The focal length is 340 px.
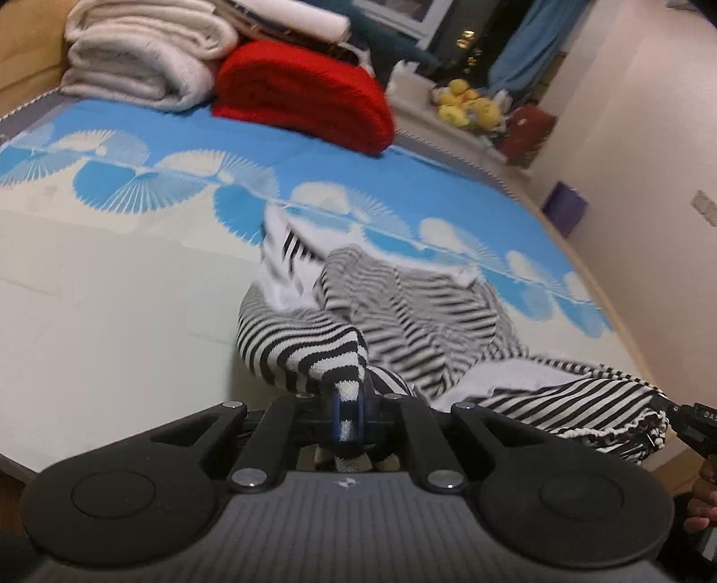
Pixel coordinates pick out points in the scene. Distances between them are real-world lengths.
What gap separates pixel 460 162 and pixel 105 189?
1504 millimetres

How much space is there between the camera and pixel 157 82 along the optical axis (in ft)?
2.259

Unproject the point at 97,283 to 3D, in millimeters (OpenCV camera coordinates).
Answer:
(-321, -20, 333)

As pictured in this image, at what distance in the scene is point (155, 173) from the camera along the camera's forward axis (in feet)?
1.746

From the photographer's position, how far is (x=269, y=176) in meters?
0.683

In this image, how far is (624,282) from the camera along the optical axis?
1200 mm

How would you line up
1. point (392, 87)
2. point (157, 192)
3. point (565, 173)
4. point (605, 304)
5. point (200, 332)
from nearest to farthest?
1. point (200, 332)
2. point (157, 192)
3. point (605, 304)
4. point (392, 87)
5. point (565, 173)

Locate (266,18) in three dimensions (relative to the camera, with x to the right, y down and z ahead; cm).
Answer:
(-25.4, -84.0, 71.3)

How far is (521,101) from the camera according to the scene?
1730mm

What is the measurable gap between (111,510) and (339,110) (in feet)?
3.386

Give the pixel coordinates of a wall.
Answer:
(650, 135)

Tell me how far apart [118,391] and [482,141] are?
1.817m

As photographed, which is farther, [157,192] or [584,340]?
[584,340]

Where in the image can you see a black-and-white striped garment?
(417, 323)

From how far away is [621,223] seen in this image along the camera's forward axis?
1.235m

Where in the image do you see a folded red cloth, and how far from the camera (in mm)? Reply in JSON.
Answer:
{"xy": [305, 94], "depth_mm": 828}

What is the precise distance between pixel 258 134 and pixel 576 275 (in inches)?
47.27

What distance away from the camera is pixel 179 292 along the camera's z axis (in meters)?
0.383

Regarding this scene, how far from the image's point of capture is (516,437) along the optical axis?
7.6 cm

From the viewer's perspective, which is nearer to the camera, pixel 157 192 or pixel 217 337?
pixel 217 337
